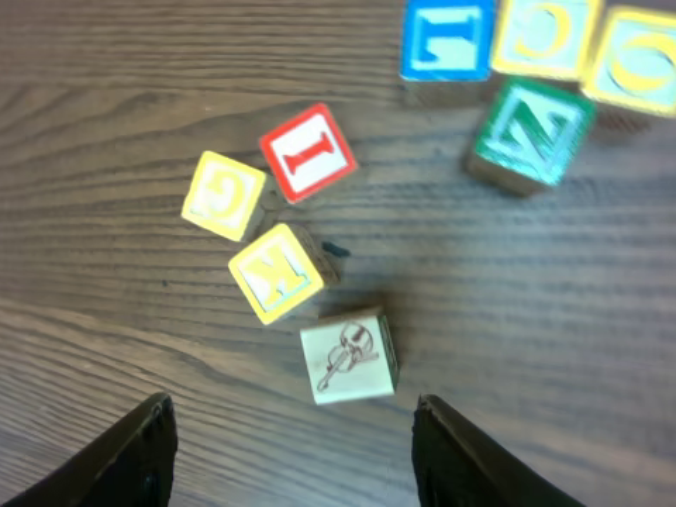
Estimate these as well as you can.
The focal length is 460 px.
**Question:** In this picture, how far from the camera is the point at (x=269, y=240)? I need it in cm. A rough figure will do. Answer in JSON.
**Answer:** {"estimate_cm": 18}

**Question:** How far does the camera sit from the point at (x=341, y=220)? I need it in cm. A rough figure will do. Answer in JSON.
**Answer:** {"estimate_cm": 20}

**Question:** closest to cam between the point at (x=611, y=157) and the point at (x=68, y=96)? Answer in JSON.
**Answer:** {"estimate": "point at (x=611, y=157)"}

**Question:** Which lies at the greater depth: the point at (x=442, y=134) or the point at (x=480, y=72)? Answer in JSON.
**Answer:** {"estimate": "point at (x=442, y=134)"}

**Question:** How far are the point at (x=480, y=72) and the point at (x=442, y=134) from each other? I need it in cm. A rough figure will do. Answer in JSON.
**Answer:** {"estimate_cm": 4}

**Question:** how far is the point at (x=269, y=240) from the point at (x=611, y=157) in real life
I need it in cm. A rough figure will do. Answer in JSON.
**Answer:** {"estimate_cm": 13}

**Question:** I need the actual distance from the point at (x=578, y=169) to the point at (x=341, y=220), not the on-screen one. I need it in cm. A rough figure will do. Answer in JSON.
**Answer:** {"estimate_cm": 9}

